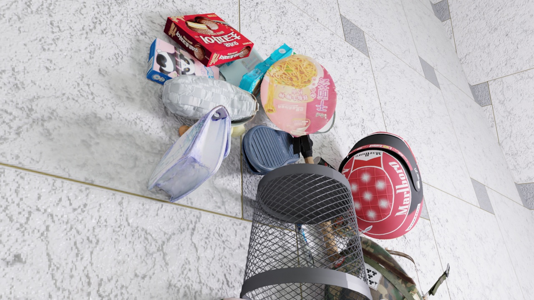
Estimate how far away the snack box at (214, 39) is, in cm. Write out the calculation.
Opposite edges: (163, 30), (253, 43)
True span ≈ 20.3 cm
Span in the image = √((253 − 163)² + (43 − 30)²) = 91 px
Focal length ≈ 380 px
Depth = focal length × true span ÷ span in the image = 380 × 20.3 ÷ 91 = 84.8 cm
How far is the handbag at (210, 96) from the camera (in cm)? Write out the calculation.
Opposite edges: (163, 84), (252, 118)
True span ≈ 18.6 cm
Span in the image = √((252 − 163)² + (118 − 84)²) = 95 px
Depth = focal length × true span ÷ span in the image = 380 × 18.6 ÷ 95 = 74.4 cm
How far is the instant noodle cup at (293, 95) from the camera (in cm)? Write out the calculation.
Opposite edges: (297, 54), (297, 136)
True span ≈ 19.1 cm
Span in the image = 136 − 54 = 82 px
Depth = focal length × true span ÷ span in the image = 380 × 19.1 ÷ 82 = 88.5 cm
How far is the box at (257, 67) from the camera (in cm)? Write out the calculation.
Opposite edges: (284, 43), (243, 89)
True span ≈ 14.9 cm
Span in the image = √((284 − 243)² + (89 − 43)²) = 62 px
Depth = focal length × true span ÷ span in the image = 380 × 14.9 ÷ 62 = 91.3 cm
